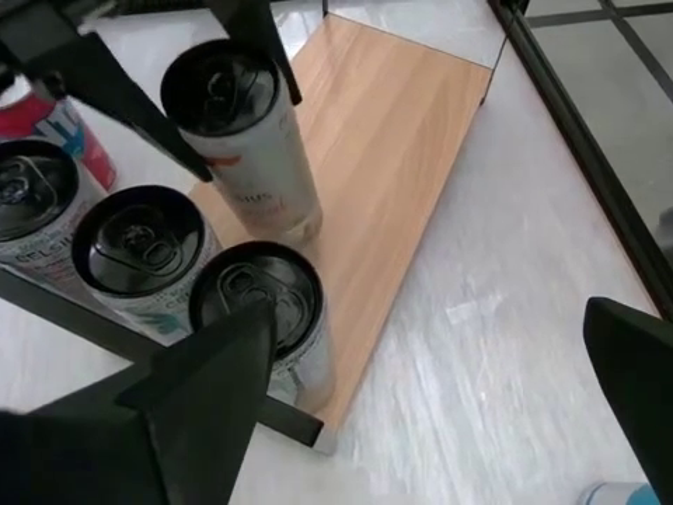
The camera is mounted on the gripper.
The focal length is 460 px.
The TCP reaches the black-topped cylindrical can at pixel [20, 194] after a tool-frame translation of 6.9 inches left, 0.3 inches up and 4.0 inches forward.
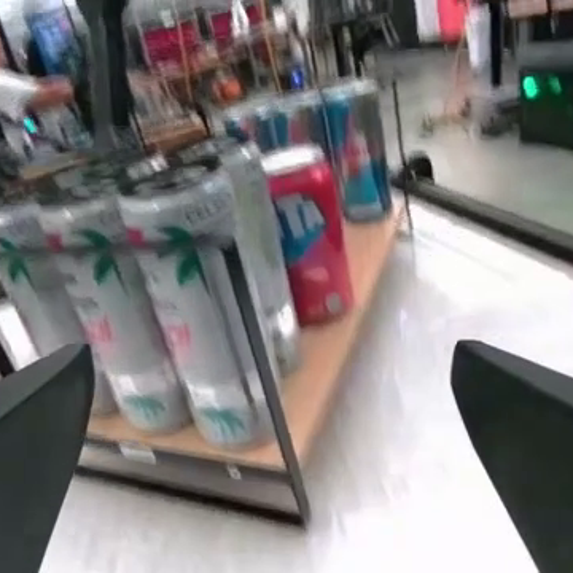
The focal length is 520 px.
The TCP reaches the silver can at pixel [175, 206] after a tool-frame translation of 1.4 inches left, 0.3 inches up and 5.2 inches forward.
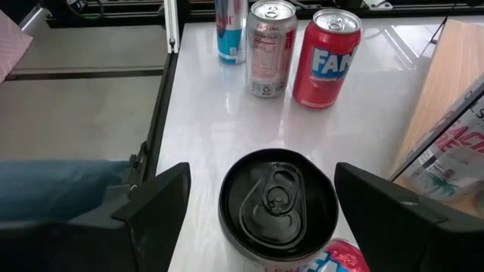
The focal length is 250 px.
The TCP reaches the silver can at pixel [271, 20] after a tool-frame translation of 0.9 inches right, 3.2 inches up and 8.6 inches forward.
